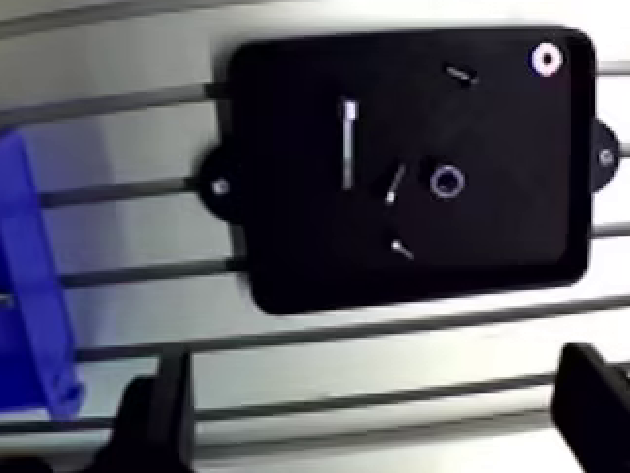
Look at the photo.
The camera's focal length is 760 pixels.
Q: Is pixel (454, 428) farther from the camera than pixel (140, 138), or is it the other way around?
A) pixel (454, 428)
B) pixel (140, 138)
A: A
Q: What's the depth to pixel (128, 220)?
A) 0.414 meters
B) 0.238 meters
A: A
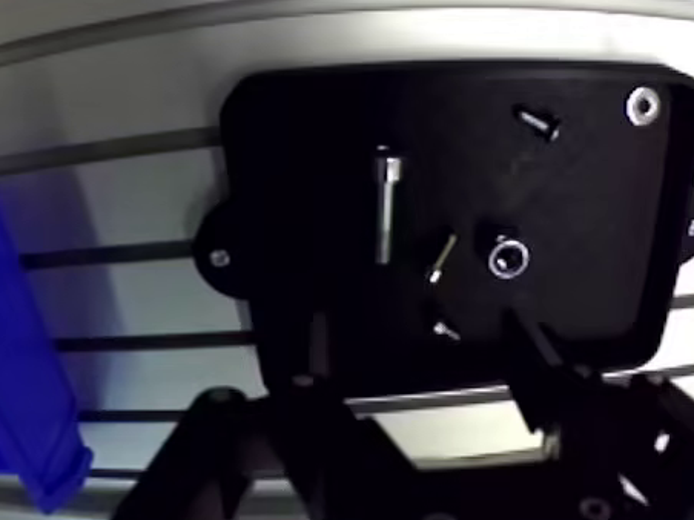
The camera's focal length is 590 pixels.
Q: Is pixel (132, 250) farther from the camera than pixel (338, 20), or is it the other way around?
A) pixel (338, 20)
B) pixel (132, 250)
A: B
Q: What's the depth to pixel (94, 470)?
A) 0.076 meters
B) 0.036 meters
C) 0.158 meters
D) 0.329 meters
A: D
